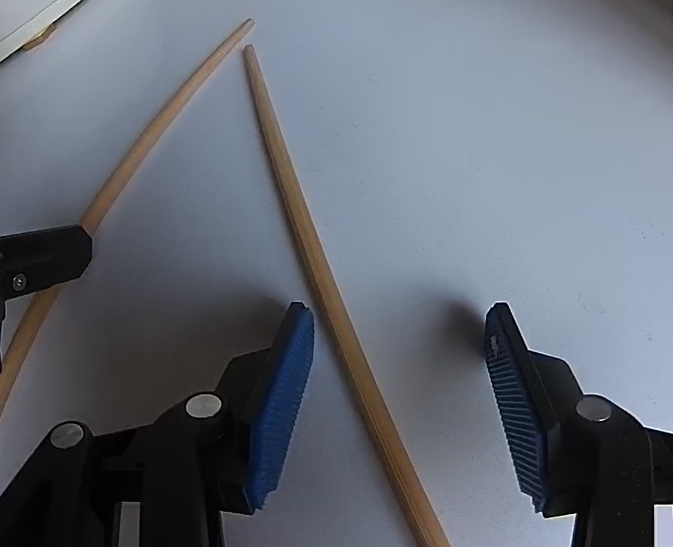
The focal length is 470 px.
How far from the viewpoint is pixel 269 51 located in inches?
7.81

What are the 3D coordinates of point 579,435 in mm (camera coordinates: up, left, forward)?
(-29, -39, 68)

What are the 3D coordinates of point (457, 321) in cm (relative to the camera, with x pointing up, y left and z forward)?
(-1.4, -3.3, 12.8)

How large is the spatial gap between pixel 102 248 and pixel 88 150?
5.7 centimetres

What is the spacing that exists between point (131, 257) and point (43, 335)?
4.4 centimetres

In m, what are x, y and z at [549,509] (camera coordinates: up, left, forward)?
(-0.041, -0.034, 0.066)

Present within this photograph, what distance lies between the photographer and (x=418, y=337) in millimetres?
128

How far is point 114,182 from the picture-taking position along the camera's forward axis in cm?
16.9

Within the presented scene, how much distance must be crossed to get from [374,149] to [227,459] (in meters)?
0.120

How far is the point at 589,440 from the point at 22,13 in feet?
1.119

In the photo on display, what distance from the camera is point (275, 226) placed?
151 millimetres

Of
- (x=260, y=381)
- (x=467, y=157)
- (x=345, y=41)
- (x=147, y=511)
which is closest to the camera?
(x=147, y=511)

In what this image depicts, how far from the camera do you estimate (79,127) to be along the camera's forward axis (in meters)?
0.192

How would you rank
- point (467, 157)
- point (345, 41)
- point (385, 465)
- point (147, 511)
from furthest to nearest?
point (345, 41), point (467, 157), point (385, 465), point (147, 511)

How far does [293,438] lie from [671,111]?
0.192 metres

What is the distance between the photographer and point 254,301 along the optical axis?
0.139 m

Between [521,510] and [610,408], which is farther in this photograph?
[521,510]

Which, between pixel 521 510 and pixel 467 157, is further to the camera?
pixel 467 157

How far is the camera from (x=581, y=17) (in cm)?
19.1

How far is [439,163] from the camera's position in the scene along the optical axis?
0.155 meters

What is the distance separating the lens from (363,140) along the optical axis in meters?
0.164

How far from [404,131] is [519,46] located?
3.07 inches
